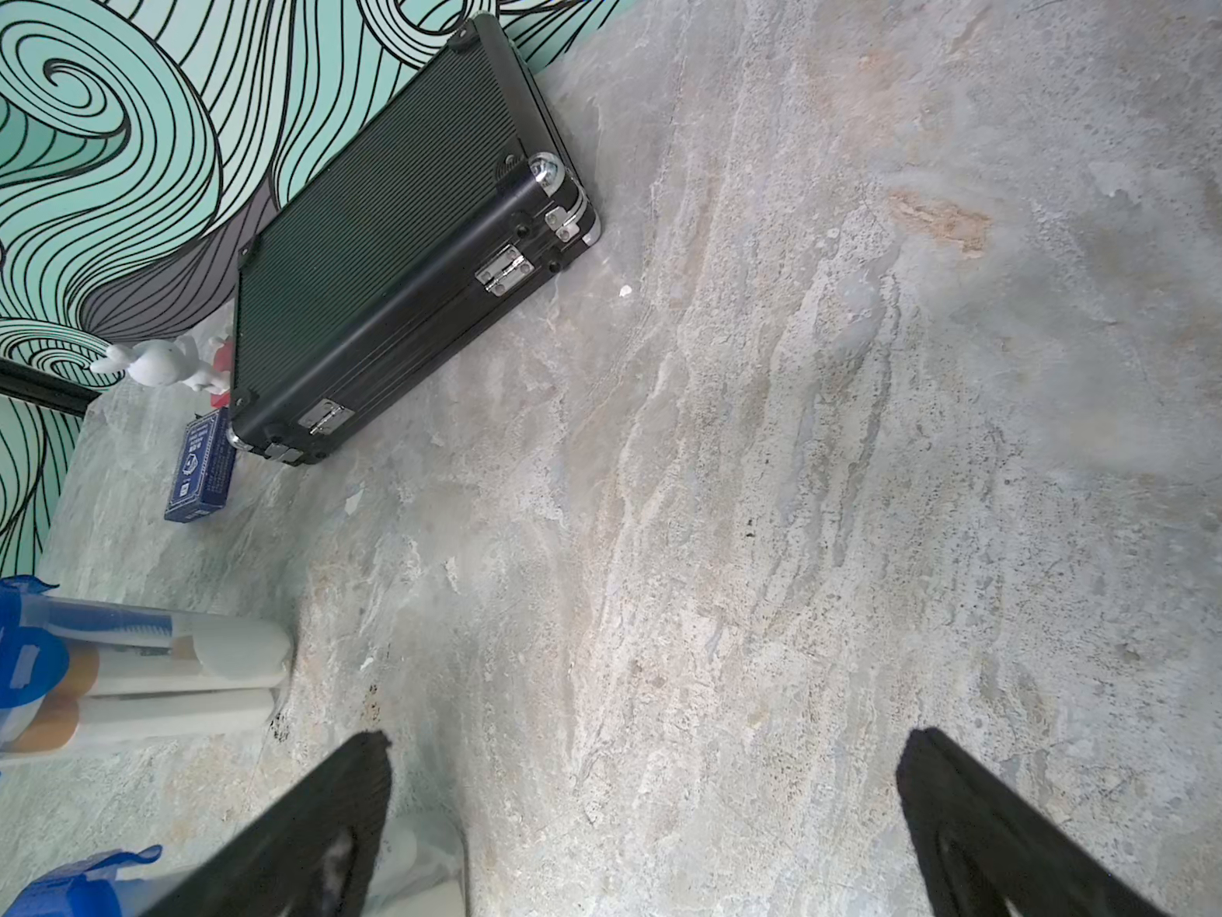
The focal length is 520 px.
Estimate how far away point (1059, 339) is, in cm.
22.1
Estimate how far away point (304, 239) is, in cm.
41.0
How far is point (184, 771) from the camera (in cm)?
37.9
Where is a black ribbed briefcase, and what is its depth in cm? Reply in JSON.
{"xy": [446, 211], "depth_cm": 33.3}
